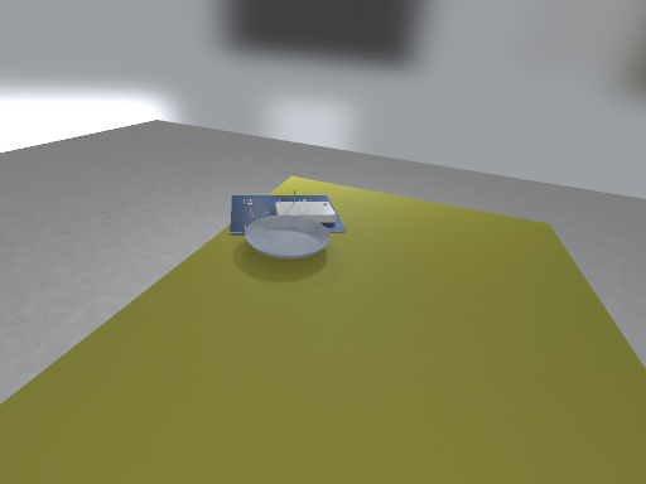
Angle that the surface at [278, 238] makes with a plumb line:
90 deg
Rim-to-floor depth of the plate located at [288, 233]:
0.031 m
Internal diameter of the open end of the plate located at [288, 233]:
0.260 m
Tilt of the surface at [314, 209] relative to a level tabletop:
2 deg
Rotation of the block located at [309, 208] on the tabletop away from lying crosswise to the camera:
13 deg
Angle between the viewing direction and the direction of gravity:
61 deg
